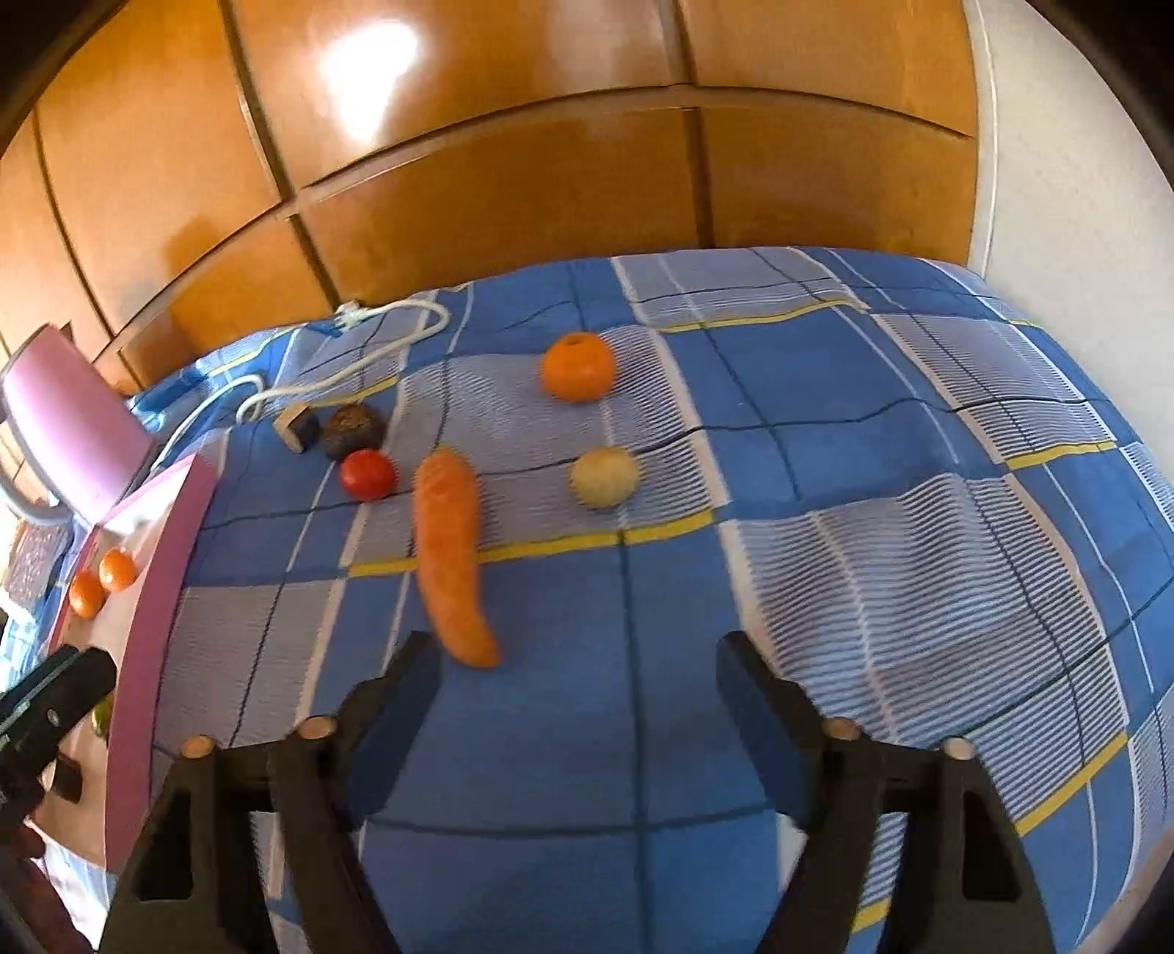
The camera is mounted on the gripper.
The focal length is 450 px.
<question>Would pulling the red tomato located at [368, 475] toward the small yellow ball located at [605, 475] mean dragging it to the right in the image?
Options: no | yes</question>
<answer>yes</answer>
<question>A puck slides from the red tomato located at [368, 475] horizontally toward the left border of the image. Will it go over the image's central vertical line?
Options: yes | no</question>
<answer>no</answer>
